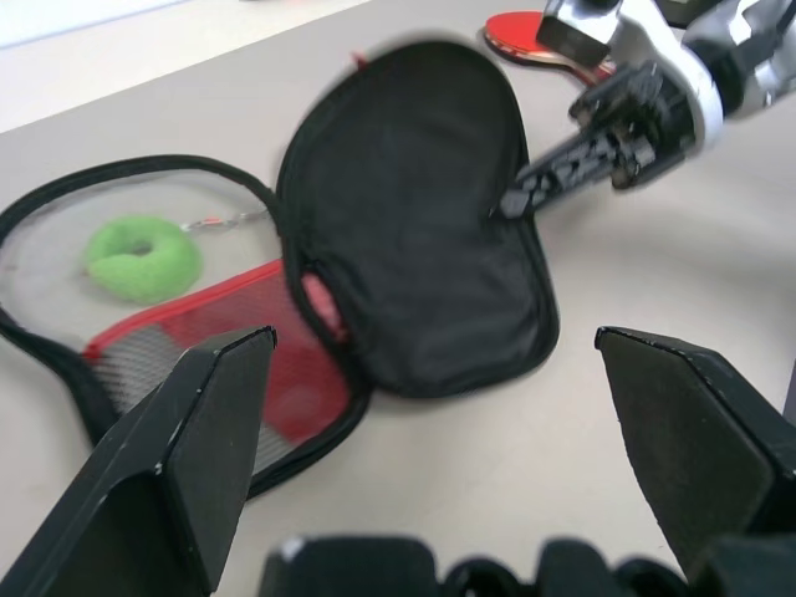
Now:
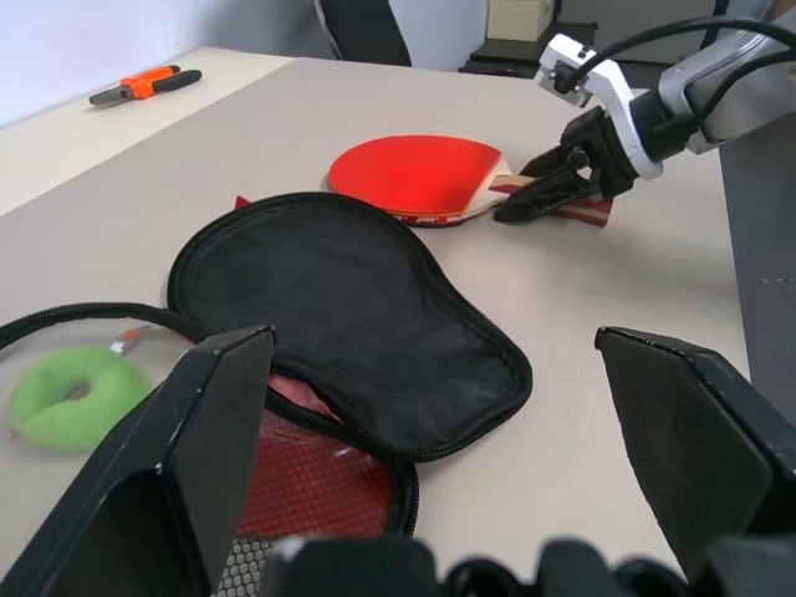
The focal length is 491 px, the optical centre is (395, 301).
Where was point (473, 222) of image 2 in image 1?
hidden
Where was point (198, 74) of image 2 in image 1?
out of view
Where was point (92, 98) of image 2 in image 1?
out of view
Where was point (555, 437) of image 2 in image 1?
hidden
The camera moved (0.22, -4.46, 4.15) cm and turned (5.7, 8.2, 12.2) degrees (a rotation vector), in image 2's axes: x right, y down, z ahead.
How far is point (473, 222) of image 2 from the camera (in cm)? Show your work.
In image 1: hidden, so can't triangulate
Depth by eye ~ 41.8 cm
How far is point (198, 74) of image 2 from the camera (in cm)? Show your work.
In image 1: out of view, so can't triangulate
Depth by eye ~ 75.1 cm
